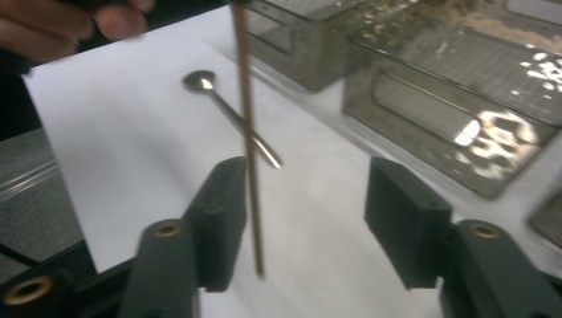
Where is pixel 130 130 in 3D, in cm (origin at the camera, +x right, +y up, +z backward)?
(-14.7, 2.8, -28.2)

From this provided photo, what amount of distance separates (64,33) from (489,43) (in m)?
0.43

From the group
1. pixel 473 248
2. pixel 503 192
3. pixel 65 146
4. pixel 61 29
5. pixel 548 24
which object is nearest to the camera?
pixel 473 248

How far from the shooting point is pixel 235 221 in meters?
0.08

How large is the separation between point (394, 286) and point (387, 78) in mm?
148

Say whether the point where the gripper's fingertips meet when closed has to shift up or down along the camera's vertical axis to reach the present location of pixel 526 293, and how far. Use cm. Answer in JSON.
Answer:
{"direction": "down", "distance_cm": 1.7}

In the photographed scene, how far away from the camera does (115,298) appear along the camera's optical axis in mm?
60

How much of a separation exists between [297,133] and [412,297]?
0.520 ft

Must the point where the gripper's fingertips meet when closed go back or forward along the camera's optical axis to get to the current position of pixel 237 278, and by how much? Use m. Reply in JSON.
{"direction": "forward", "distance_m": 0.072}

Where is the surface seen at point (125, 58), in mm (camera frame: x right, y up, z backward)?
(-201, 130, -371)

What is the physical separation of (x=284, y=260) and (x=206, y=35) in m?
0.34

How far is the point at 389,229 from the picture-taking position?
8.6cm

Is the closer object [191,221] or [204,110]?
[191,221]

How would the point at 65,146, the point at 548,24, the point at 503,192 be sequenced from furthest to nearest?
the point at 548,24 > the point at 65,146 > the point at 503,192

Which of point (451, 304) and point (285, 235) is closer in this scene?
point (451, 304)

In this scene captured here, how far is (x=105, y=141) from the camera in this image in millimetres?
273

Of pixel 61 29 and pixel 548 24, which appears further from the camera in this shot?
pixel 548 24

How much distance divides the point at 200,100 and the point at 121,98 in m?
0.09

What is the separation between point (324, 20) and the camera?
0.25m

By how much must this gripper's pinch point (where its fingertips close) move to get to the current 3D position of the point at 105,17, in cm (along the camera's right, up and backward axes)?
(-8.9, 7.1, -1.8)

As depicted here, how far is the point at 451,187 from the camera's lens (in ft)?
0.73

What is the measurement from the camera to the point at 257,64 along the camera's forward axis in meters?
0.35

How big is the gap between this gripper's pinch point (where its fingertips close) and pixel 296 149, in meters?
0.14

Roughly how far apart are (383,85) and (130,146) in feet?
0.75

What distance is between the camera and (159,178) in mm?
241

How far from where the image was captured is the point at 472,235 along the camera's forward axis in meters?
0.07

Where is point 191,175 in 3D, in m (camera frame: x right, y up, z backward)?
(-0.075, -0.014, -0.242)
